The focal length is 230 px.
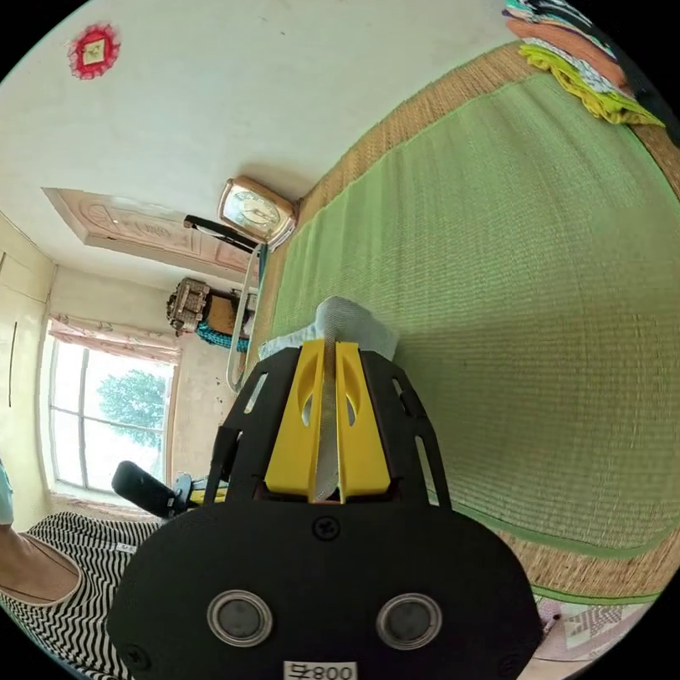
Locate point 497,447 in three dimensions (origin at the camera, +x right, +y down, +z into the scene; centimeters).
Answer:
(17.8, 11.8, 21.3)

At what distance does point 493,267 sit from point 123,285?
364.0 cm

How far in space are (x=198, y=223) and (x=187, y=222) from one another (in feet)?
0.280

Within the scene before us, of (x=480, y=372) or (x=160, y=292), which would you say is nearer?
(x=480, y=372)

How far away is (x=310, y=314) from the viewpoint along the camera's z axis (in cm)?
66.0

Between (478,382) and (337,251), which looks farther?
(337,251)

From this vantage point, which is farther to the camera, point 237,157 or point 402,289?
point 237,157

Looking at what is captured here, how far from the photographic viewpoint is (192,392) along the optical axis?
273.4cm

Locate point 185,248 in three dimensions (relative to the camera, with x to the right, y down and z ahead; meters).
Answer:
(-1.305, -0.791, 1.650)

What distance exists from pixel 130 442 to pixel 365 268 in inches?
153.32

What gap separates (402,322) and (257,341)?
33.20 inches

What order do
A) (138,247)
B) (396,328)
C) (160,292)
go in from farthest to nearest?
(160,292)
(138,247)
(396,328)

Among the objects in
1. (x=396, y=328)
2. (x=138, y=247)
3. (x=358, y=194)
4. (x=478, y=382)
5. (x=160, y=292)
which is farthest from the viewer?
(x=160, y=292)

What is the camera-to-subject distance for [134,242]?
5.037 ft

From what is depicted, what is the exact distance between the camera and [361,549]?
0.039 metres

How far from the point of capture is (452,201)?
0.330 meters

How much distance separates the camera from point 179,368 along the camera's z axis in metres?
2.653

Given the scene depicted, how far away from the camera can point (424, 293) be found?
0.354m

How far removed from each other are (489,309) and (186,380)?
3.356 m

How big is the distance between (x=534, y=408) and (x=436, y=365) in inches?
5.64

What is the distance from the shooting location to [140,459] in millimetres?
2370

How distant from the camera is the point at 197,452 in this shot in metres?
2.707

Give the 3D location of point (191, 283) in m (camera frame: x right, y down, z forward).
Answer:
(-1.509, -0.585, 2.062)
